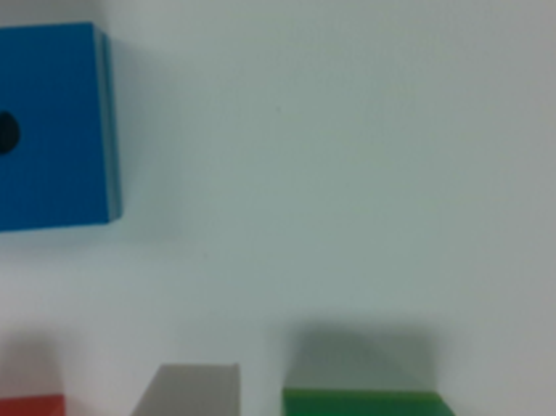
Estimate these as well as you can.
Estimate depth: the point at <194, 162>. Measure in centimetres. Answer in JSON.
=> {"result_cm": 29.9}
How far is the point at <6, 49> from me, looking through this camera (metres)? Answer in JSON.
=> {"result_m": 0.266}
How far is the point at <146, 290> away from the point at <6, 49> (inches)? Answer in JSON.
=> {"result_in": 3.9}
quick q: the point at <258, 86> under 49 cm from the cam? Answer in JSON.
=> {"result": true}
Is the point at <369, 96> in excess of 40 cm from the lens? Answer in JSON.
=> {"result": false}
